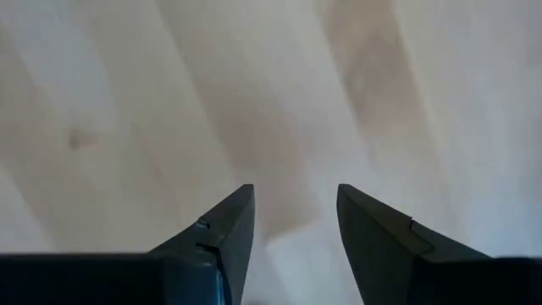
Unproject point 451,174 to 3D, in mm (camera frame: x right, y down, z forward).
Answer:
(134, 17, 205)

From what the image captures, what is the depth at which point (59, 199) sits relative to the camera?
20.1 cm

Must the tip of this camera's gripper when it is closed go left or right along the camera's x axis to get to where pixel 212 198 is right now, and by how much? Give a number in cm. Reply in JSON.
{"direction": "left", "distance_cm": 5.4}

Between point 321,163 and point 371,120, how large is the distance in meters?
0.047

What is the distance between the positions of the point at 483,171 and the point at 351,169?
0.100 meters

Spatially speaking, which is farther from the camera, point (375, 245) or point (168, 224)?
point (168, 224)

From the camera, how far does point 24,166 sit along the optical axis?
7.77 inches

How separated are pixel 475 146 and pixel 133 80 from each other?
25.1 centimetres

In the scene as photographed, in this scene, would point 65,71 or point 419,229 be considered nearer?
point 419,229

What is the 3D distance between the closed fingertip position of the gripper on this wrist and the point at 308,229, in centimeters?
10.7

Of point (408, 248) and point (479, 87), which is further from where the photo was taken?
point (479, 87)

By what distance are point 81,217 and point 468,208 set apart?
0.953ft

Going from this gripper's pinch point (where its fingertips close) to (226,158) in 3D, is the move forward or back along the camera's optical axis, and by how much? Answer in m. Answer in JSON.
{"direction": "forward", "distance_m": 0.091}

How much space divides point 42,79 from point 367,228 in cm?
22.7

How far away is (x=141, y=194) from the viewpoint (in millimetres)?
202

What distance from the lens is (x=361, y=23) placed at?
190 mm

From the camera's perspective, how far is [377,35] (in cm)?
19.1

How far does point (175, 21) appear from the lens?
187 mm

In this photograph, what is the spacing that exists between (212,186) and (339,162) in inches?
3.71

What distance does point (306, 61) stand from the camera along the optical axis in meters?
0.192

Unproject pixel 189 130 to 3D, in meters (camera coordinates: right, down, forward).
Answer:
(-0.058, -0.015, 0.197)

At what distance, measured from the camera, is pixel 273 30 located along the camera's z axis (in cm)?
18.9

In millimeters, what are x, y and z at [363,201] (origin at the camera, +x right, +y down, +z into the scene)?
(30, 16, 89)

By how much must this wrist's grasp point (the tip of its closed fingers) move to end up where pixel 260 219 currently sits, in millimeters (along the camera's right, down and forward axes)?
(-19, 31, 97)

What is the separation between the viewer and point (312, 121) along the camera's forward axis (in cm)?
19.8
